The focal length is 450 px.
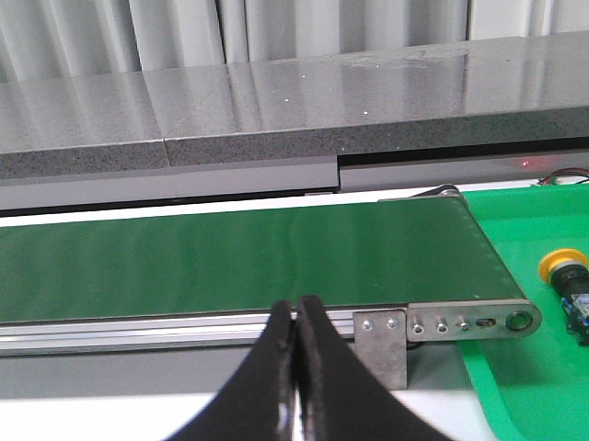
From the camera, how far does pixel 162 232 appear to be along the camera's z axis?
0.409m

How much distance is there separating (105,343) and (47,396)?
0.079 meters

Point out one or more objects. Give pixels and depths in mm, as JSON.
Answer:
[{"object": "bright green mat", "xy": [525, 386], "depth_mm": 306}, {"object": "bolted metal end bracket", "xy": [460, 323], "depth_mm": 284}, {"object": "ribbed aluminium rail", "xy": [138, 331], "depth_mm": 308}]

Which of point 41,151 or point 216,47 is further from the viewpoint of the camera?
point 216,47

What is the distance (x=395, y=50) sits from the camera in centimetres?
106.2

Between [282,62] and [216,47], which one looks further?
[216,47]

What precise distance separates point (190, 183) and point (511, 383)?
0.447m

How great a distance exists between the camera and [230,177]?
24.04 inches

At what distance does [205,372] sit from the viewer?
0.350 meters

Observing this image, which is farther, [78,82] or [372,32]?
[372,32]

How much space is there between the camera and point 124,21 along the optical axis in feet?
3.740

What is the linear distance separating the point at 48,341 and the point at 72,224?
154 mm

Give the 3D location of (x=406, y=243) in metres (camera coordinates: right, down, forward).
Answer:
(0.089, 0.027, 0.353)

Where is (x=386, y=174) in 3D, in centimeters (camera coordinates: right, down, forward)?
(12.5, -4.8, 60.2)

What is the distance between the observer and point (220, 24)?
1134 millimetres

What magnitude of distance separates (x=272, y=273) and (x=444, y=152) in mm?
363

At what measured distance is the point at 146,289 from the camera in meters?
0.332

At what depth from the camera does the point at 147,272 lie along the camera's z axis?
352mm
